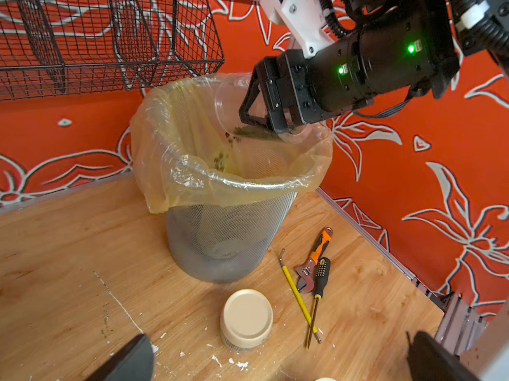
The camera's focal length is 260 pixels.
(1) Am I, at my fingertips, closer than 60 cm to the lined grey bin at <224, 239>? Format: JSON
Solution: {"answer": true}
